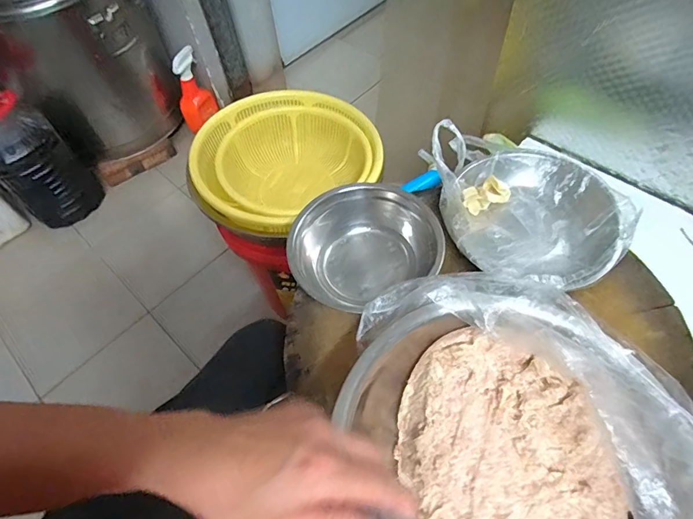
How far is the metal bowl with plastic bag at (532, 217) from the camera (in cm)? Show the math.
Opposite edges: (418, 153), (637, 223)
True size ≈ 27.2 cm
Apparent size = sqrt((637 - 418)^2 + (223 - 153)^2) = 230 px
Focal length ≈ 430 px
Depth = focal length * true size / apparent size = 430 * 27.2 / 230 = 50.9 cm
